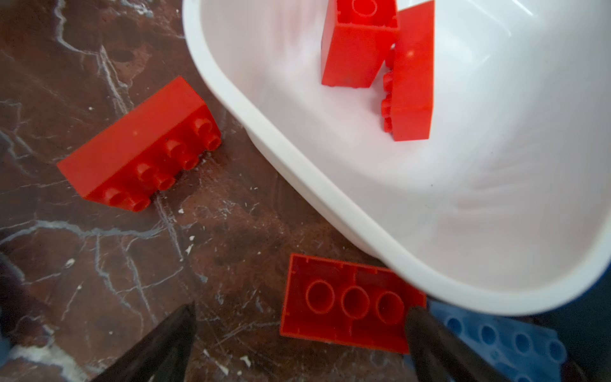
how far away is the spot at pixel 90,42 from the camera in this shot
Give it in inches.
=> Around 5.5 in.
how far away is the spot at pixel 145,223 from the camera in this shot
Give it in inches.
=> Around 4.6 in.
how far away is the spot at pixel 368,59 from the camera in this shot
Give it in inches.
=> Around 4.7 in.
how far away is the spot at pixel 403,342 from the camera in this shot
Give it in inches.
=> Around 3.7 in.
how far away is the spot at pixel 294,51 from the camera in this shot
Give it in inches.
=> Around 5.5 in.
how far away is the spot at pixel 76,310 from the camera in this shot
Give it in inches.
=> Around 4.2 in.
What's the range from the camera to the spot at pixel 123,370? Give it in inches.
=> Looks like 2.4 in.
